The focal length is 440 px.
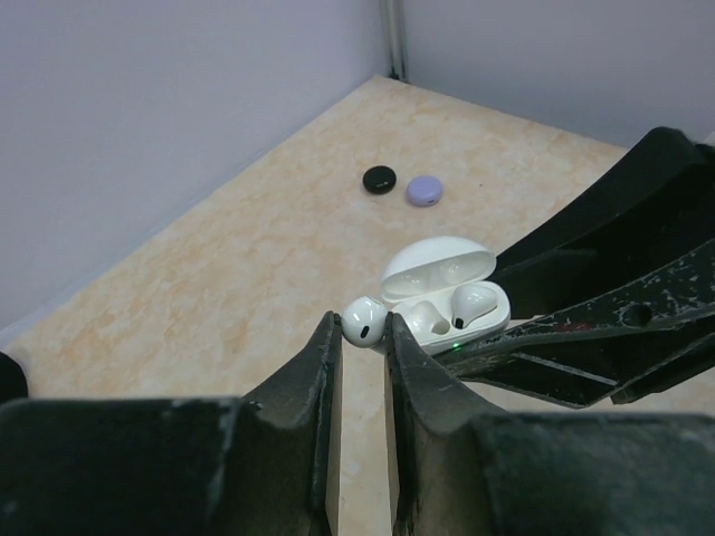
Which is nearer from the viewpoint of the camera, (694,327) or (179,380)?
(694,327)

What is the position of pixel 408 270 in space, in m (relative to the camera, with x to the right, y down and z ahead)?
(0.017, 0.001, 0.165)

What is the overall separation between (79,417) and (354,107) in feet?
2.66

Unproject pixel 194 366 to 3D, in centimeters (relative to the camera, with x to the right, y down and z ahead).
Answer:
(-19.2, 11.2, 49.6)

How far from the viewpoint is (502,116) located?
2.298ft

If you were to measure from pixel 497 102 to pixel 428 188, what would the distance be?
29.1 centimetres

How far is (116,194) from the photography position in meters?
0.60

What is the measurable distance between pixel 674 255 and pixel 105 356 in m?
0.57

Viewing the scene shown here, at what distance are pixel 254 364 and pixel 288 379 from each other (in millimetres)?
419

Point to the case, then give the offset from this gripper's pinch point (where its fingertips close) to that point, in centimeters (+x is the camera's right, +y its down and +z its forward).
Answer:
(447,302), offset (3.2, -0.6, 2.1)

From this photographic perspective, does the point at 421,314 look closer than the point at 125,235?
Yes

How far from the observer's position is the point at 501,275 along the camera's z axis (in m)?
0.18

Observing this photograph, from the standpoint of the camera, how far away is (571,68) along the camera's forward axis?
0.64m

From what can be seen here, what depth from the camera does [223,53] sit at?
2.004ft

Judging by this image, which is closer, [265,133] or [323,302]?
[323,302]

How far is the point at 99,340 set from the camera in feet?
1.78

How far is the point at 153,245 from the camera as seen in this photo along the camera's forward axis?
639 millimetres

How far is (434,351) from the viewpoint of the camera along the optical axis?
0.548 ft
